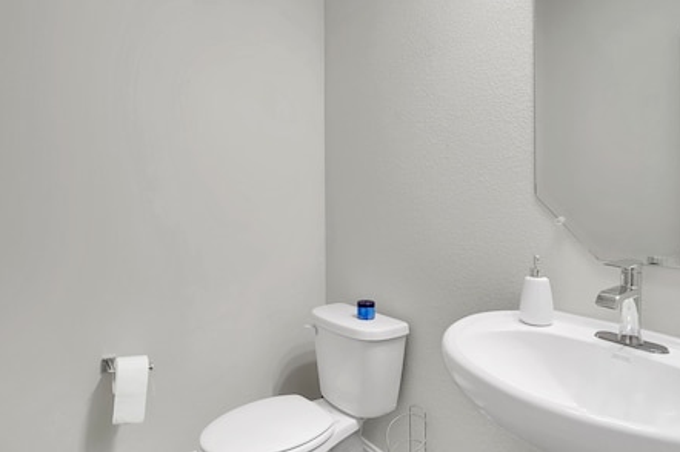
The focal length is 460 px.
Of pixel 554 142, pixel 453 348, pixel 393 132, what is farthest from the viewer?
pixel 393 132

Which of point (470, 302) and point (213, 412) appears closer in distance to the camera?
point (470, 302)

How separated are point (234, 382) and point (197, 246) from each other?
1.92ft

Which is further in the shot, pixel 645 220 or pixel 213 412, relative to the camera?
pixel 213 412

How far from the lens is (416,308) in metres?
1.63

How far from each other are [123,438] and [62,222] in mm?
817

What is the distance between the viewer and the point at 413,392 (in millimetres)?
1661

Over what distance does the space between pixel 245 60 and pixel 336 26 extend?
44cm

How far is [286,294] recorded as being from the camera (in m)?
2.03

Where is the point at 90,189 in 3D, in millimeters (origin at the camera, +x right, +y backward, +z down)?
(-879, -1598, -130)

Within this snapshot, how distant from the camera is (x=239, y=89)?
6.11 ft

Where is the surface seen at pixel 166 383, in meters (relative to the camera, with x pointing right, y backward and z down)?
(-0.66, -1.77, 0.60)

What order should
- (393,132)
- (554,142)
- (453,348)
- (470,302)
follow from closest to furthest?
(453,348) → (554,142) → (470,302) → (393,132)

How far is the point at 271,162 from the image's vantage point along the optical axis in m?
1.96

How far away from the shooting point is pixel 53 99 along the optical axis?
1.52 meters

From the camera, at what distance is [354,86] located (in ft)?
6.23

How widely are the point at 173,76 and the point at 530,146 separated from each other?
4.29ft

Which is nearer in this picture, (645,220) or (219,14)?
(645,220)

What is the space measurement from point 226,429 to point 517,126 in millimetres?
1261

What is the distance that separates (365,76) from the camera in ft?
6.00

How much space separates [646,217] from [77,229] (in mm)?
1705

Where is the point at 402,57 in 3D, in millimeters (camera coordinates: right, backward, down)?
(229, -1638, -620)

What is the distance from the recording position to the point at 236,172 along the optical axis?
6.16 ft
